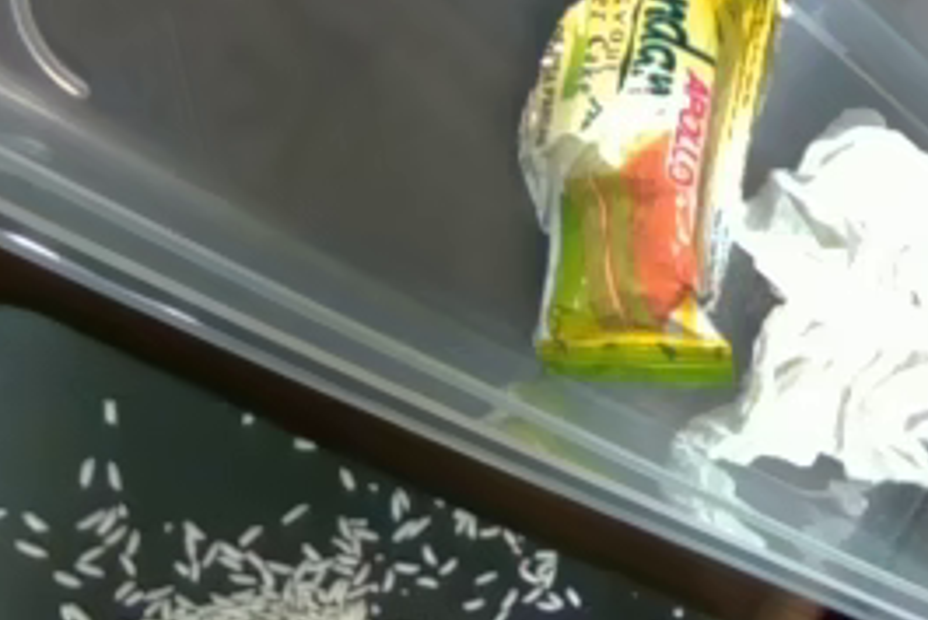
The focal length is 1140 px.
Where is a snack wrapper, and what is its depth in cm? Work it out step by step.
Position in the image: (656, 61)
Opposite edges: (534, 94), (748, 132)
Span in pixels = sqrt((748 - 534)^2 + (132 - 94)^2) = 217 px
Real span ≈ 5.1 cm
Distance = focal length * real span / span in pixels = 1140 * 5.1 / 217 = 26.8 cm
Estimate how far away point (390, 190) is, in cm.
27.0
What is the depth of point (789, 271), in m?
0.293
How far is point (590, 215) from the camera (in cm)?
26.1
